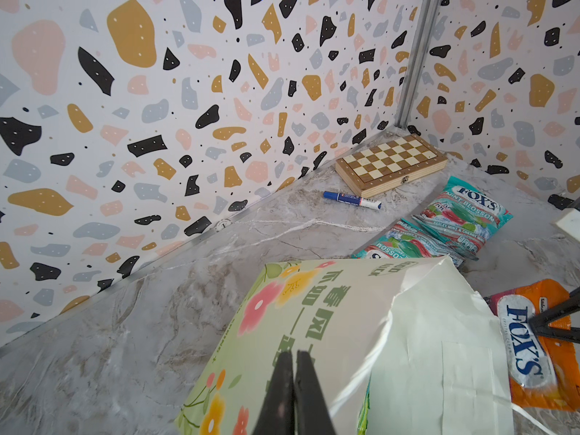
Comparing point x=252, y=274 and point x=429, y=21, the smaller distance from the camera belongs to point x=252, y=274.
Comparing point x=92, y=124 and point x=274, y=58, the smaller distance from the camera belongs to point x=92, y=124.
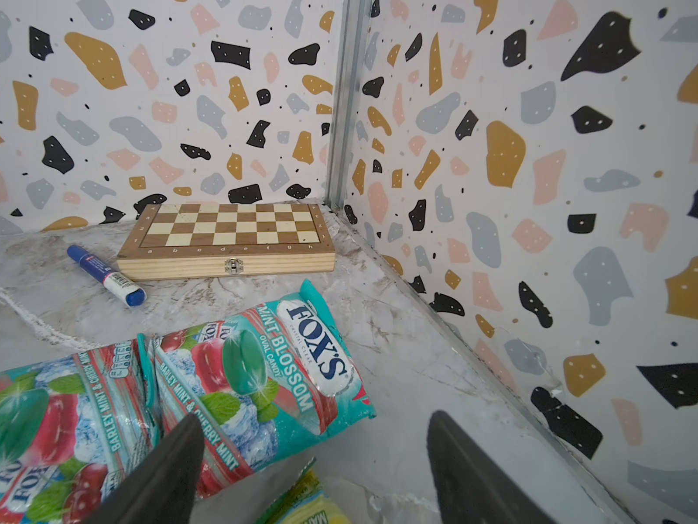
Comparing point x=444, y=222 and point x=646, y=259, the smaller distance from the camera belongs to point x=646, y=259.
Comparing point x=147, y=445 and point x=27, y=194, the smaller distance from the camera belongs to point x=147, y=445.
